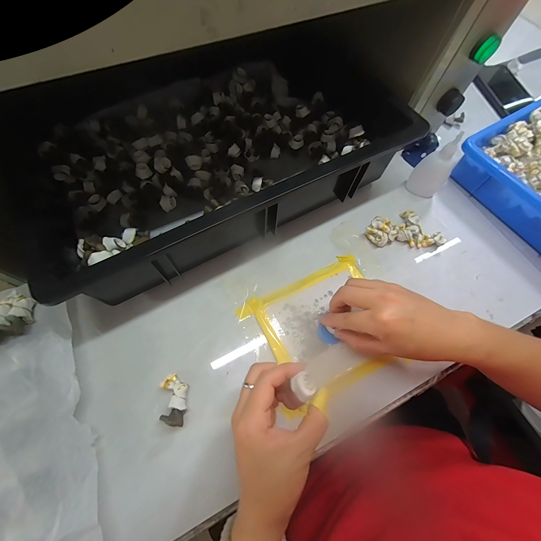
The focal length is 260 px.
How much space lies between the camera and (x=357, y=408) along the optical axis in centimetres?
28.1

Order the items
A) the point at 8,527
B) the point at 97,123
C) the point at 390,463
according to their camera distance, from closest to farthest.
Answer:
the point at 8,527, the point at 390,463, the point at 97,123

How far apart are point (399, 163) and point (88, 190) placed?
1.560 feet

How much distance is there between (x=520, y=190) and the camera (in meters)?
0.34

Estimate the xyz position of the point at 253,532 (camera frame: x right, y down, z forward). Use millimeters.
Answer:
(-13, 194, 190)

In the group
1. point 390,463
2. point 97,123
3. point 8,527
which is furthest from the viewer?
point 97,123

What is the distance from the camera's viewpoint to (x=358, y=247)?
361 mm

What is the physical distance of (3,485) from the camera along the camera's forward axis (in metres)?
0.22

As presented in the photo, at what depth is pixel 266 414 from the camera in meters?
0.20

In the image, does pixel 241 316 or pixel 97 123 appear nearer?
pixel 241 316

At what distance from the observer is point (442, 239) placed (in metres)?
0.35

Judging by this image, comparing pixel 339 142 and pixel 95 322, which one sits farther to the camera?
pixel 339 142

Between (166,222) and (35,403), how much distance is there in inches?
9.10

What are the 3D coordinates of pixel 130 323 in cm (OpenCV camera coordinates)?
(-16.5, 6.2, 30.1)

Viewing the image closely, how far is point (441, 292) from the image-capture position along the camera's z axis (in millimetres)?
337

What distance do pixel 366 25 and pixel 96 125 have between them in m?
0.40

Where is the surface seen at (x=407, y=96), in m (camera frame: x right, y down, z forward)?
(0.190, -0.240, 0.353)

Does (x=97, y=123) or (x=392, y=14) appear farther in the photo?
(x=97, y=123)

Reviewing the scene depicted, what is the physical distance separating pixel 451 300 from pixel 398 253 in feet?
0.29

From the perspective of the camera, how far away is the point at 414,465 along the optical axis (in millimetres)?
264

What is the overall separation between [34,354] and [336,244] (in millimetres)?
368

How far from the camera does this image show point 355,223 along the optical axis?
1.221 feet

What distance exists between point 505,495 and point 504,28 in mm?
474
